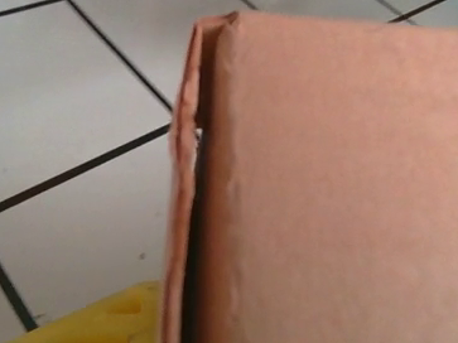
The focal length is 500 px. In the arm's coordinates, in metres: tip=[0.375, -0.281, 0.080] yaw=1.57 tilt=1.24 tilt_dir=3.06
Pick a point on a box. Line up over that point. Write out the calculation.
Box: at (370, 249)
Where the gripper would land: (171, 310)
Offset right in the picture ≈ -0.001 m
Offset up in the picture ≈ -0.022 m, after correcting for the viewing angle (in raw pixels, the point is above the landing spot)
Picture right, in the arm's axes = (cos(yaw), sin(yaw)) = (cos(1.57), sin(1.57)) = (0.001, 1.000)
Picture up, in the arm's axes = (-sin(yaw), cos(yaw)) = (-1.000, 0.001)
Move = offset right × picture right + offset up × picture up = -0.001 × (0.001, 1.000) + (-0.022) × (-1.000, 0.001) = (0.022, -0.001) m
Goal = tip + move = (0.375, -0.281) + (0.022, -0.001) = (0.397, -0.282) m
Length of the move = √(0.022² + (-0.001)²) = 0.022 m
Already lined up (within 0.02 m)? 0.022 ≥ 0.02, so no
